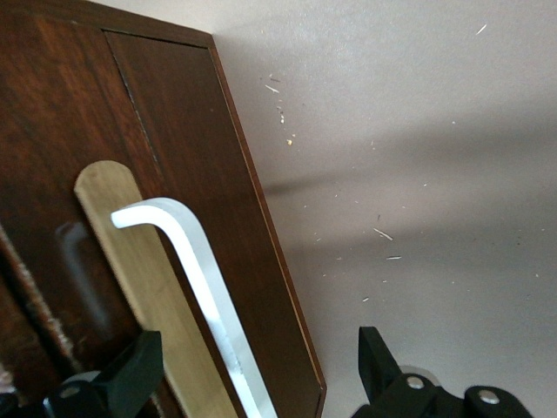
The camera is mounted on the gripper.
What would it take, sideways and vertically, for the arm to point at the white handle at (196, 261) in millimeters? A rough figure will do.
23 left, then 45 up

